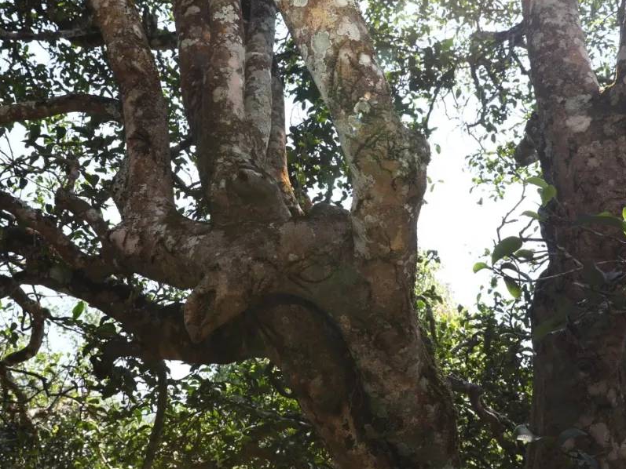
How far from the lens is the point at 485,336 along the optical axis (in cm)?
497

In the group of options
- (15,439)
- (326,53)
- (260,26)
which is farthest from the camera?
(15,439)

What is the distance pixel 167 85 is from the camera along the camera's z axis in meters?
6.08

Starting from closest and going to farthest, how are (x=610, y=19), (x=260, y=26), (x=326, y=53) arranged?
(x=326, y=53) → (x=260, y=26) → (x=610, y=19)

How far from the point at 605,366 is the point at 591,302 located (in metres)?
0.70

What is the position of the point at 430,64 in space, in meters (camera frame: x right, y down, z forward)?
(0.98, -1.41, 5.74)

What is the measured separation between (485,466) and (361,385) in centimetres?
207

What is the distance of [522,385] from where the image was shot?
509cm

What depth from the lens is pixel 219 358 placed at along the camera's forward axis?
325cm

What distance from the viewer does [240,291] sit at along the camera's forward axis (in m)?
2.76

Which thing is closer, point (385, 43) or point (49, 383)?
point (49, 383)

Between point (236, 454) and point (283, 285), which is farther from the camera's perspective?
point (236, 454)

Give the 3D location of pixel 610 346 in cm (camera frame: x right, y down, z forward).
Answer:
(128, 48, 299)

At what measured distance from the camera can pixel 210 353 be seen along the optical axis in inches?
127

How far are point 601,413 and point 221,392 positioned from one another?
122 inches

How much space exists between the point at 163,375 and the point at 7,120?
69.0 inches

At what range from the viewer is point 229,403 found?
185 inches

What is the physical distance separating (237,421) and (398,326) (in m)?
2.61

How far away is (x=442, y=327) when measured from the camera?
19.5ft

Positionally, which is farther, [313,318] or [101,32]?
[101,32]

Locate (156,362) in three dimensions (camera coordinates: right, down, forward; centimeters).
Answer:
(-80, 66, 354)

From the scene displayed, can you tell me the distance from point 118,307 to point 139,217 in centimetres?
51

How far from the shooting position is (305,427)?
450 cm
